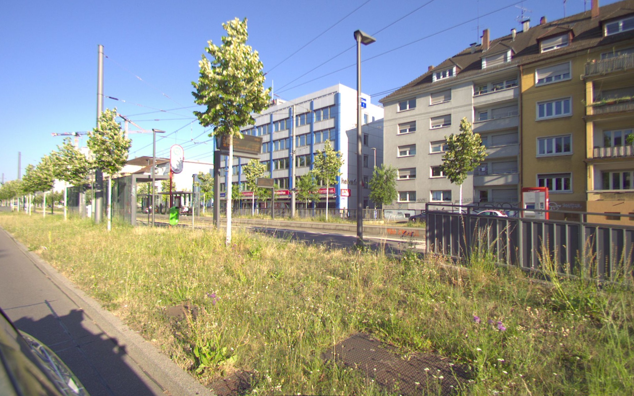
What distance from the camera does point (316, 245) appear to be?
7278 mm

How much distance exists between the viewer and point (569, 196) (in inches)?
1141

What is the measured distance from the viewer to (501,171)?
111ft

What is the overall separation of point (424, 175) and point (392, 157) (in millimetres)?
4929

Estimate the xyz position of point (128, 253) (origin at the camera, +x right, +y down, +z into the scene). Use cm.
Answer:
(-476, 144, 854)

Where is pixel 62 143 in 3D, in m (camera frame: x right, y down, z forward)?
(-16.53, -3.45, 21.87)

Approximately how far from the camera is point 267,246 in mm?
7582

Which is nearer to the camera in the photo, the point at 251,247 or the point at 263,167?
the point at 251,247

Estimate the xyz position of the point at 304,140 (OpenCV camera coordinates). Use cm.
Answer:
(-139, -950, 5736)

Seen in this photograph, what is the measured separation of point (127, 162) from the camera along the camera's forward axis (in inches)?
601

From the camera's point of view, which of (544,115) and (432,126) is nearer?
(544,115)

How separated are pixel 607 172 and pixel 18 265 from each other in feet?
123

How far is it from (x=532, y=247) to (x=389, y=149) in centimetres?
3836

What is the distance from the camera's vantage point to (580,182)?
28488 mm

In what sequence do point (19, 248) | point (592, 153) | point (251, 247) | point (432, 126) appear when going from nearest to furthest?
point (251, 247) < point (19, 248) < point (592, 153) < point (432, 126)

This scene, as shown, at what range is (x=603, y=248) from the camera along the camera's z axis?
13.3 ft

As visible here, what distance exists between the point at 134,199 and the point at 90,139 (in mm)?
3414

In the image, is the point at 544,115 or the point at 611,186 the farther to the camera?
the point at 544,115

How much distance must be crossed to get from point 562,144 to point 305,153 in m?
32.7

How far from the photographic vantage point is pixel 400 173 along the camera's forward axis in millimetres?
40812

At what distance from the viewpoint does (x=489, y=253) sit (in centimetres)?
507

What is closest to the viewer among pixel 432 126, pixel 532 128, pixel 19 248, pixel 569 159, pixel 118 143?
pixel 19 248

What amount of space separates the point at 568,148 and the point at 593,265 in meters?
39.1
